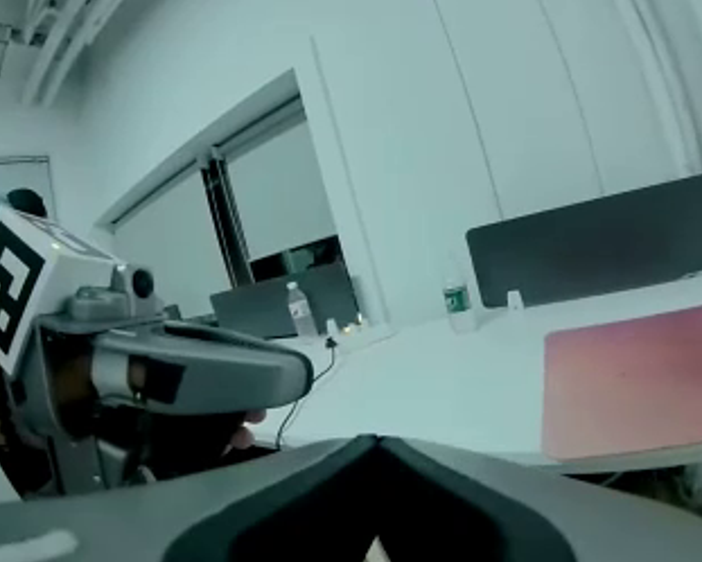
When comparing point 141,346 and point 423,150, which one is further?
point 423,150

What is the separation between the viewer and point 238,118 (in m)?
1.471

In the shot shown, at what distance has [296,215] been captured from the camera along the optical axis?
61.31 inches

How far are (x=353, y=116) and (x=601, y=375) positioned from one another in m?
1.057

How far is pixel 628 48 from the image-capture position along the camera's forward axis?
64.6cm

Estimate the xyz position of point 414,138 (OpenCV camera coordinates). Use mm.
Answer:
(198, -457, 1027)

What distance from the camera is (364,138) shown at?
1.111 metres

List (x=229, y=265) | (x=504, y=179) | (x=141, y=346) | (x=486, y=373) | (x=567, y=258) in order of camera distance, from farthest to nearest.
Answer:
(x=229, y=265) → (x=504, y=179) → (x=567, y=258) → (x=486, y=373) → (x=141, y=346)

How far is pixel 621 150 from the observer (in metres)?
0.734

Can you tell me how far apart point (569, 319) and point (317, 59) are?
3.899ft

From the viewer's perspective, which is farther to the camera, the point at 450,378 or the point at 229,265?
the point at 229,265

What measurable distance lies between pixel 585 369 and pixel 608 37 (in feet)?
2.979

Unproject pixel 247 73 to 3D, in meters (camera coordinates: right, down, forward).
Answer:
(-0.454, -0.875, 1.295)

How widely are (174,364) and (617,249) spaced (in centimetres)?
93.8

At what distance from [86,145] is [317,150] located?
2279 mm

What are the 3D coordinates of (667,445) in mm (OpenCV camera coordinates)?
(349, 190, 269)

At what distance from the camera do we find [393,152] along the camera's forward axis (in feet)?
3.515

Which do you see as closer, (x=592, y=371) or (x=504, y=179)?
(x=592, y=371)

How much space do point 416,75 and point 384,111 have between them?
156 mm

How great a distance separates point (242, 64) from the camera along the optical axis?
1.298 metres

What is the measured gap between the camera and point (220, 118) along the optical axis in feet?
4.681

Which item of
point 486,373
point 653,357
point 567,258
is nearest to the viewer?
point 653,357

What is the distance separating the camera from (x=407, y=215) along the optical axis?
3.608ft
